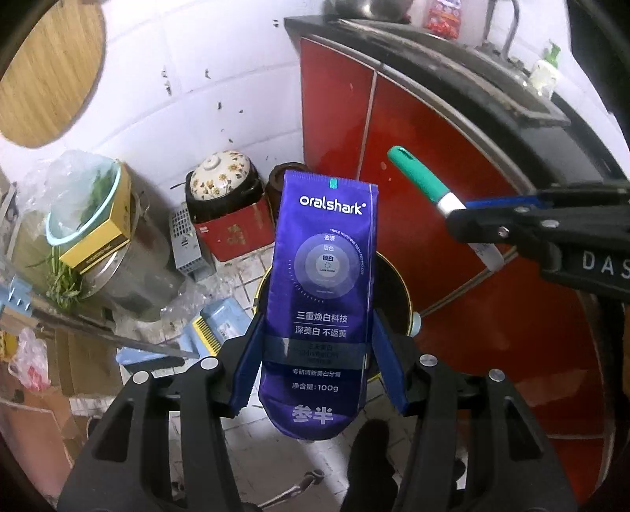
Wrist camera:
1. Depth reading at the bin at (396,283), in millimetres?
Approximately 382 millimeters
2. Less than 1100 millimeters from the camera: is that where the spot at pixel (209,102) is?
Yep
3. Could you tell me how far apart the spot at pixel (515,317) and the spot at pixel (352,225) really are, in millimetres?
Approximately 368 millimeters
